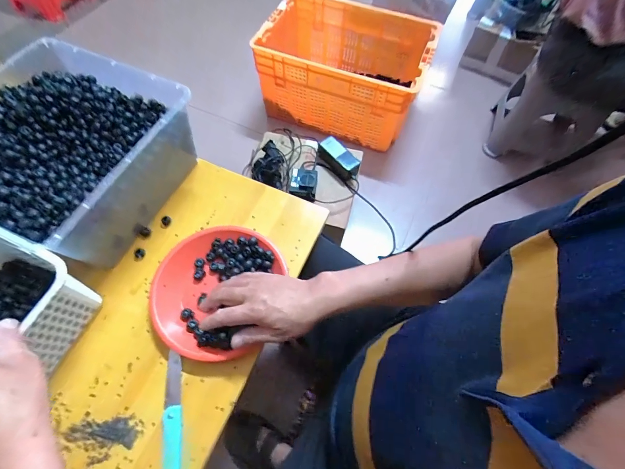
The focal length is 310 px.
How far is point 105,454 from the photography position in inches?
15.26

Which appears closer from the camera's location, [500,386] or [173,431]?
[500,386]

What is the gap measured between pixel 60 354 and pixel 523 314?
0.538 m

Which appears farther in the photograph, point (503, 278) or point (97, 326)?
point (97, 326)

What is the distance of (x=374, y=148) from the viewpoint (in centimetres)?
127.8

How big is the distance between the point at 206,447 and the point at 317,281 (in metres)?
0.247

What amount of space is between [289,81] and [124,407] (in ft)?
3.507

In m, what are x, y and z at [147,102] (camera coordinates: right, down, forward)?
(-0.276, -0.221, 0.526)

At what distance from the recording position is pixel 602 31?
84.9cm

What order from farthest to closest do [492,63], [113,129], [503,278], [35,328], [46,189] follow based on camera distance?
[492,63], [113,129], [46,189], [35,328], [503,278]

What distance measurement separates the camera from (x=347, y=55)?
136.4 cm

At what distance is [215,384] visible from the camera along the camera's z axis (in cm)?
42.6

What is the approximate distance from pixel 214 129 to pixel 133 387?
38.82 inches

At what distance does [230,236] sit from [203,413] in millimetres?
247

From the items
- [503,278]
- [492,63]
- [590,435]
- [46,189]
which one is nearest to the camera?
[590,435]

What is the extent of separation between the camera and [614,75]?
3.221ft

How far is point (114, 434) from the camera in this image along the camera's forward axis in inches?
15.64

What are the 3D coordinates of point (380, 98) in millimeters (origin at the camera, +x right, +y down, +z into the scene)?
(228, -454, 1047)

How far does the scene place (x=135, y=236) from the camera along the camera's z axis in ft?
1.685

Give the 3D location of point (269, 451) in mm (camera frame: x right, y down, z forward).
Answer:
(-106, 535, 777)

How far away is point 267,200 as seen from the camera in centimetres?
55.0

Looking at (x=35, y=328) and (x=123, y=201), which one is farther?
(x=123, y=201)

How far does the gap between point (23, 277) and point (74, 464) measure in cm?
27.7
